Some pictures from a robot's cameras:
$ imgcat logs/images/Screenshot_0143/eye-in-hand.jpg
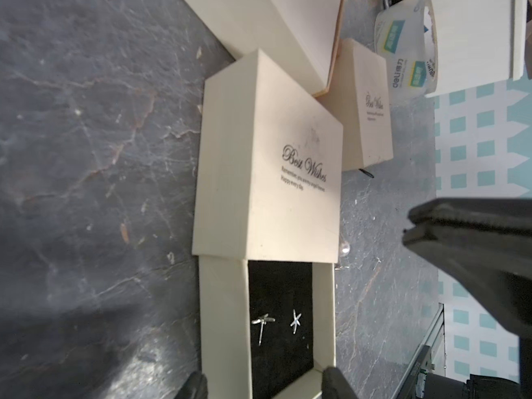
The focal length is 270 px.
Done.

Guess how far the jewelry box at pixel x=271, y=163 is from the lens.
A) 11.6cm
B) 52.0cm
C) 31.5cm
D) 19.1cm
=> A) 11.6cm
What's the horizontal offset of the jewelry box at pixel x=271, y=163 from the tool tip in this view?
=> Right 0.4cm.
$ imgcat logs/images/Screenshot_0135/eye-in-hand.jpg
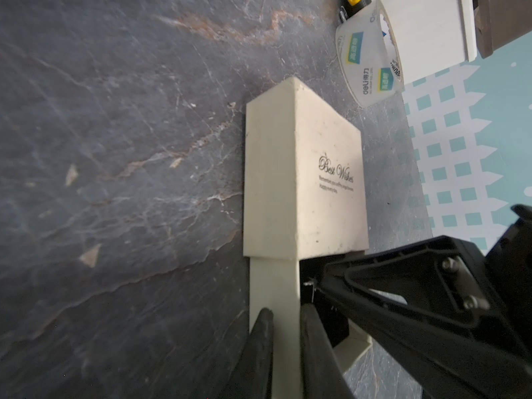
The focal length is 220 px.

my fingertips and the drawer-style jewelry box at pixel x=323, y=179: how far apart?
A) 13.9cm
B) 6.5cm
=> B) 6.5cm
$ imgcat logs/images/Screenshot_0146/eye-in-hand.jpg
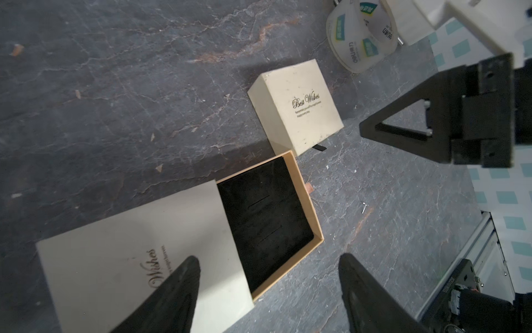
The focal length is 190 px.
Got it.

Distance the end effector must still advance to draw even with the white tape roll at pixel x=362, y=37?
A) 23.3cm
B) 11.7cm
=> A) 23.3cm
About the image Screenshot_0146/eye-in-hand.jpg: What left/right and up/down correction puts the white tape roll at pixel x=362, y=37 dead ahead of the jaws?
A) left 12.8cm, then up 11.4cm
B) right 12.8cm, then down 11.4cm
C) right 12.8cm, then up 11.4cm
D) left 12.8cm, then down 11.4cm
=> C) right 12.8cm, then up 11.4cm
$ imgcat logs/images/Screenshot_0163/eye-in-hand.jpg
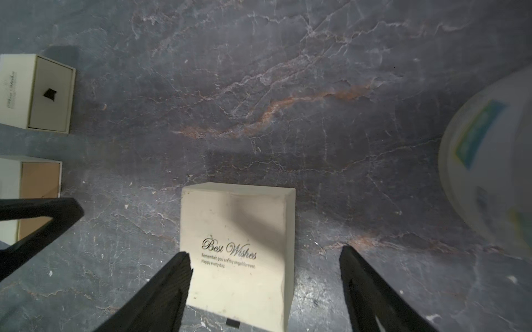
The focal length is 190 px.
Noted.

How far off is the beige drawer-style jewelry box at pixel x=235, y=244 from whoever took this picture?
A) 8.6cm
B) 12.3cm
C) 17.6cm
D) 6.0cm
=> B) 12.3cm
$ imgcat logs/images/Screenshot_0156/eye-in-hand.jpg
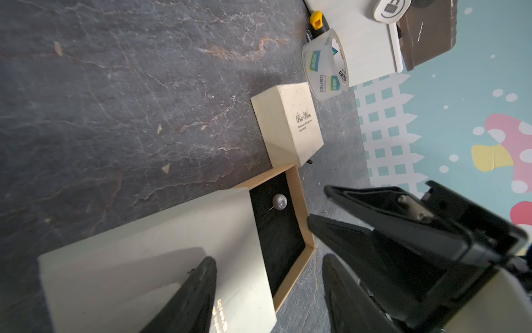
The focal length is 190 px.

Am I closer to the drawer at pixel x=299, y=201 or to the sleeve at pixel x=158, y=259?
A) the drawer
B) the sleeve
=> B) the sleeve
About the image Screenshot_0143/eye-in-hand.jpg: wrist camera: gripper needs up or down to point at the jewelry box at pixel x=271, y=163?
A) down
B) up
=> B) up
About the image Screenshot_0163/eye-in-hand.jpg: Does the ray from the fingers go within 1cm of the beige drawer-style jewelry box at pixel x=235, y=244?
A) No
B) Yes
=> A) No
